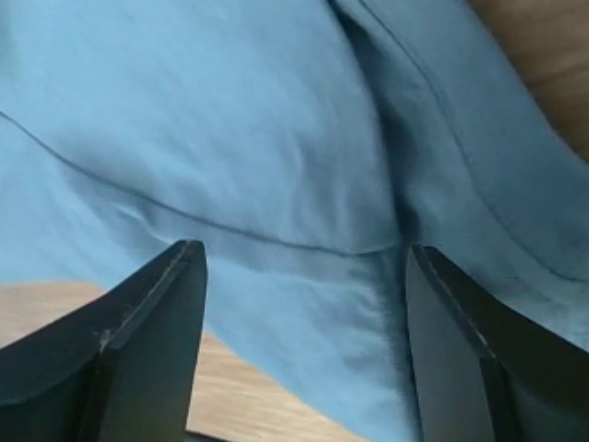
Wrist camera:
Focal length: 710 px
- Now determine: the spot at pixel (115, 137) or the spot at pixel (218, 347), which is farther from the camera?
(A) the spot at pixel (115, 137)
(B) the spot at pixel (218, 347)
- B
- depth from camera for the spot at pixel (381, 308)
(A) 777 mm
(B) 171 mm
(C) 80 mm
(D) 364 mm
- B
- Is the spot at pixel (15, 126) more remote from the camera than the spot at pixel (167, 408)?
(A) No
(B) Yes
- B
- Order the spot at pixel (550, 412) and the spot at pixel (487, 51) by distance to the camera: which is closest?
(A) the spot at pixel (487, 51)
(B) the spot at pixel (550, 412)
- B
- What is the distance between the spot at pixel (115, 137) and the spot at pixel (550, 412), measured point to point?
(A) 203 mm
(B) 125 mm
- A
